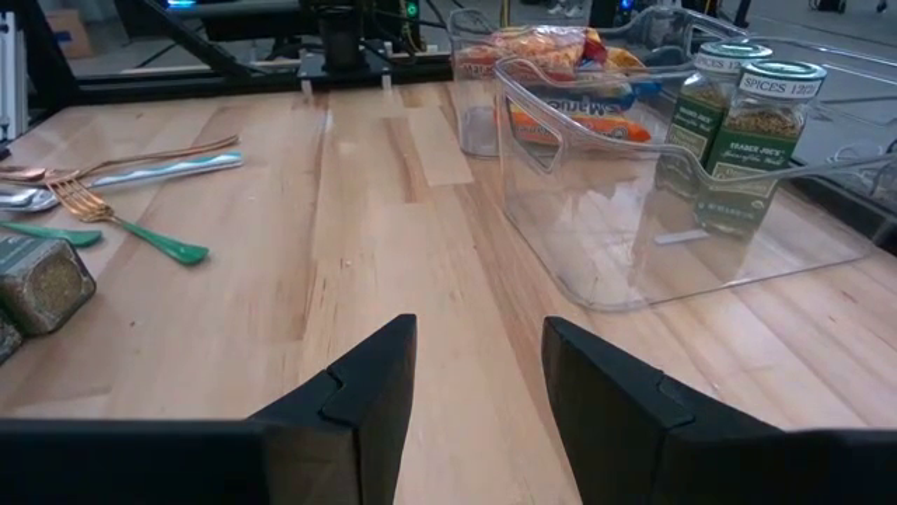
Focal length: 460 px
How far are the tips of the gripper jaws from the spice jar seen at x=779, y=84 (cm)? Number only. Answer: 25.5
